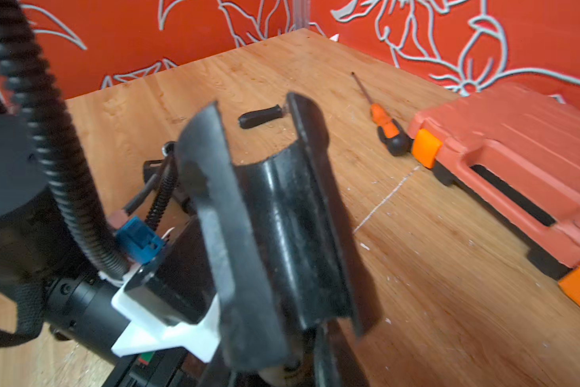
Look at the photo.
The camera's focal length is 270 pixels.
How far apart sideways are the gripper tips and the orange screwdriver, and in what direction? Use a full sentence. -> Measured left/right from the fingertips, the orange screwdriver sits 0.148 m to the right.
How big is the gap between the gripper tips and the orange tool case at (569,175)? Reply in plain English. -> Straight-line range from the fingertips to the orange tool case: 0.333 m.
